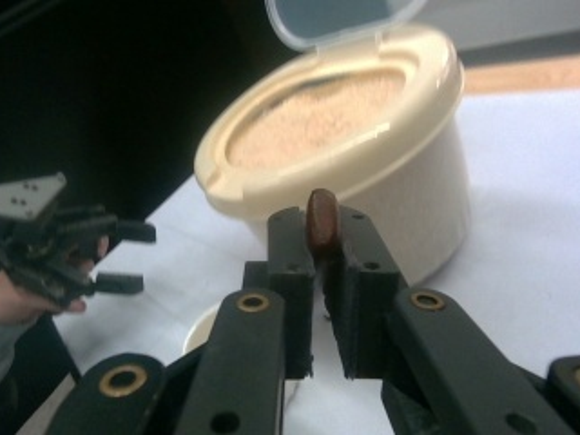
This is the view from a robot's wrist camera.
Question: Find the real distance, not the image one, between the spot at pixel (x=44, y=252) and the spot at pixel (x=135, y=122).
Answer: 0.994 meters

Question: depth from camera for the spot at pixel (x=135, y=122)
Answer: 1.250 meters

Question: Estimate the distance between the camera and the spot at pixel (x=229, y=240).
Answer: 0.484 meters

Question: Depth estimate for the spot at pixel (x=49, y=118), please.
Answer: 1.078 meters

Question: Could you tell me how far apart the spot at pixel (x=229, y=240) and the spot at pixel (x=135, y=164) really are?
Answer: 0.924 meters

Question: From this vantage point, how far off is the spot at pixel (x=113, y=55)?
Answer: 1.164 meters

Question: Would the spot at pixel (x=526, y=33) be farther from the viewpoint than the spot at pixel (x=135, y=164)? (Y/N)
Answer: Y

Question: What's the z-distance of the spot at pixel (x=44, y=252) from the camera?
Answer: 0.356 meters

